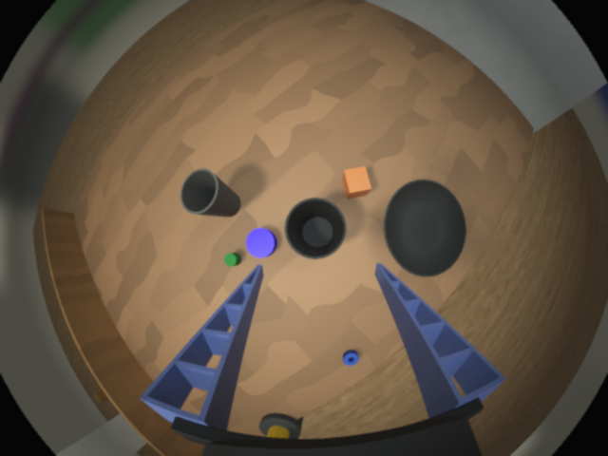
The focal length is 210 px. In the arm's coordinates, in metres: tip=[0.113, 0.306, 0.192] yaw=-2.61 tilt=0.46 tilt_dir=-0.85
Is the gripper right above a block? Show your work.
Block: pixel (356, 182)
Going straight down, the gripper lands at: (323, 257)
Error right in the image ≈ 0.051 m
Error up in the image ≈ 0.109 m
Image right, in the arm's axes = (cos(yaw), sin(yaw)) = (cos(-2.61), sin(-2.61)) = (-0.862, -0.507)
Image up, in the arm's axes = (-sin(yaw), cos(yaw)) = (0.507, -0.862)
Move = error right × image right + error up × image up = 0.051 × (-0.862, -0.507) + 0.109 × (0.507, -0.862) = (0.011, -0.120) m
New position = tip + move = (0.113, 0.306) + (0.011, -0.120) = (0.124, 0.186) m
Distance to move = √(0.011² + (-0.120)²) = 0.121 m
Lined up (within 0.02 m)? 0.121 ≥ 0.02, so no
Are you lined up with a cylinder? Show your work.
Cylinder: pixel (261, 242)
Going straight down, the gripper lands at: (323, 257)
Error right in the image ≈ -0.097 m
Error up in the image ≈ 0.023 m
Image right, in the arm's axes = (cos(yaw), sin(yaw)) = (cos(-2.61), sin(-2.61)) = (-0.862, -0.507)
Image up, in the arm's axes = (-sin(yaw), cos(yaw)) = (0.507, -0.862)
Move = error right × image right + error up × image up = -0.097 × (-0.862, -0.507) + 0.023 × (0.507, -0.862) = (0.095, 0.029) m
New position = tip + move = (0.113, 0.306) + (0.095, 0.029) = (0.208, 0.335) m
Distance to move = √(0.095² + 0.029²) = 0.099 m
Lined up (within 0.02 m)? 0.099 ≥ 0.02, so no
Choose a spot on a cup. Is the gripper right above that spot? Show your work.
Cup: pixel (315, 228)
Going straight down, the gripper lands at: (323, 257)
Error right in the image ≈ -0.011 m
Error up in the image ≈ 0.046 m
Image right, in the arm's axes = (cos(yaw), sin(yaw)) = (cos(-2.61), sin(-2.61)) = (-0.862, -0.507)
Image up, in the arm's axes = (-sin(yaw), cos(yaw)) = (0.507, -0.862)
Move = error right × image right + error up × image up = -0.011 × (-0.862, -0.507) + 0.046 × (0.507, -0.862) = (0.033, -0.034) m
New position = tip + move = (0.113, 0.306) + (0.033, -0.034) = (0.146, 0.272) m
Distance to move = √(0.033² + (-0.034)²) = 0.047 m
Lined up (within 0.02 m)? 0.047 ≥ 0.02, so no
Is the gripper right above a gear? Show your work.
Gear: pixel (351, 360)
Going straight down, the gripper lands at: (323, 257)
Error right in the image ≈ 0.050 m
Error up in the image ≈ -0.183 m
Image right, in the arm's axes = (cos(yaw), sin(yaw)) = (cos(-2.61), sin(-2.61)) = (-0.862, -0.507)
Image up, in the arm's axes = (-sin(yaw), cos(yaw)) = (0.507, -0.862)
Move = error right × image right + error up × image up = 0.050 × (-0.862, -0.507) + (-0.183) × (0.507, -0.862) = (-0.136, 0.132) m
New position = tip + move = (0.113, 0.306) + (-0.136, 0.132) = (-0.023, 0.438) m
Distance to move = √((-0.136)² + 0.132²) = 0.190 m
Lined up (within 0.02 m)? 0.190 ≥ 0.02, so no
